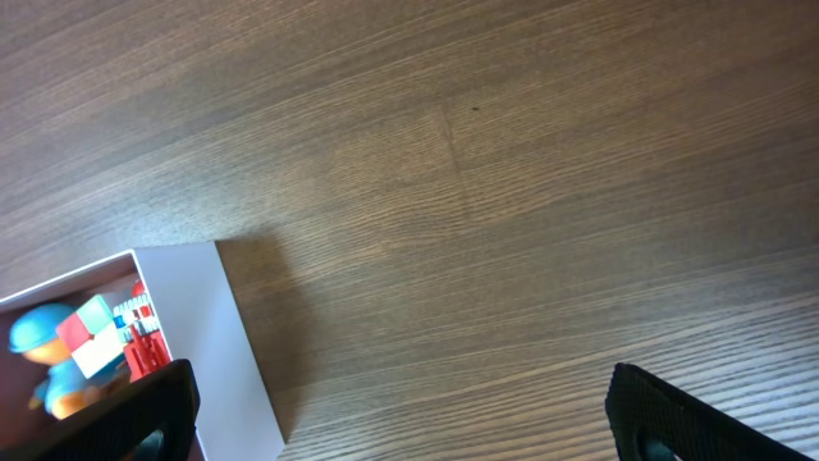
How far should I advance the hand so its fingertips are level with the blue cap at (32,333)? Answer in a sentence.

Only counting the approach direction, the blue cap at (32,333) is forward of the fingertip plane by 19.3 cm.

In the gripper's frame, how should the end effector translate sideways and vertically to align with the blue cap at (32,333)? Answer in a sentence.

In the tool frame, pointing the fingers straight at the blue cap at (32,333) calls for a shift of 30.2 cm left and 14.3 cm down.

